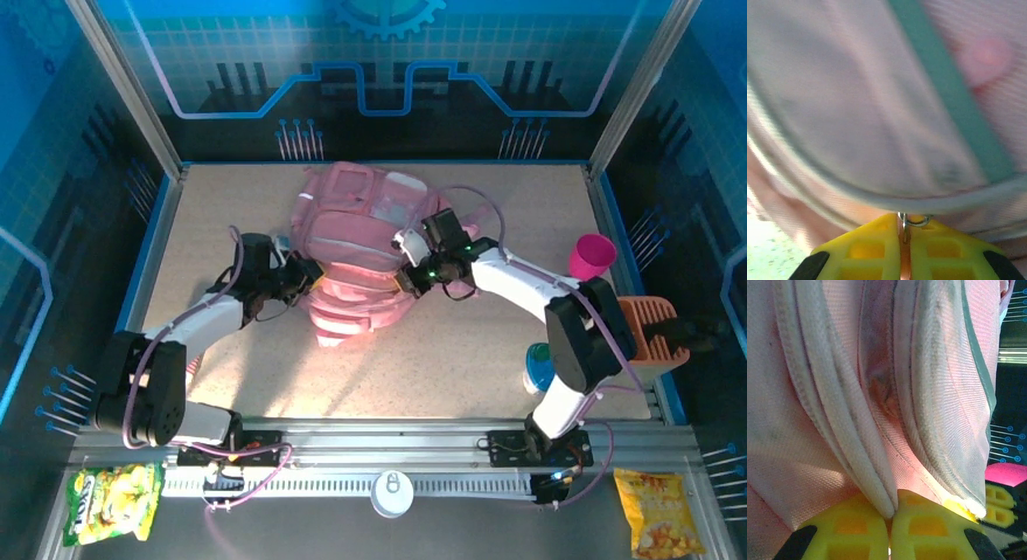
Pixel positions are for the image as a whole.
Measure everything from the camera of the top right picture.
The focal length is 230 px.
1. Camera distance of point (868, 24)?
I'd say 7.5 cm.
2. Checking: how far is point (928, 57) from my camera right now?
Maybe 7.1 cm.
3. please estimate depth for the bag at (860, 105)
Around 7.7 cm.
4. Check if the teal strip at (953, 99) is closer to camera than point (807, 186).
yep
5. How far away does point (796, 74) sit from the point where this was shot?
Looks like 7.9 cm.
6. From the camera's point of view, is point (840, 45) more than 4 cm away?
yep
